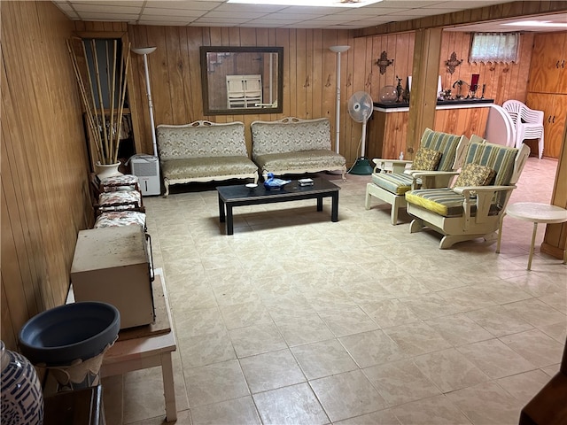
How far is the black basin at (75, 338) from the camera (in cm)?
152.0
